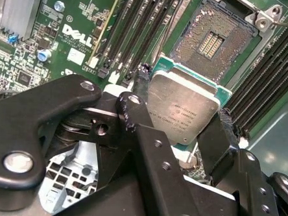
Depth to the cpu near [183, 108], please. Roughly 0.145m
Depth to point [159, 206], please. Roughly 0.063m
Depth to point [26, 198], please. Roughly 0.061m
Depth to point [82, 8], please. Roughly 0.211m
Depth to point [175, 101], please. Roughly 0.143m
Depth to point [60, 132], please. Roughly 0.102m
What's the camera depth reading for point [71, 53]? Roughly 0.231m
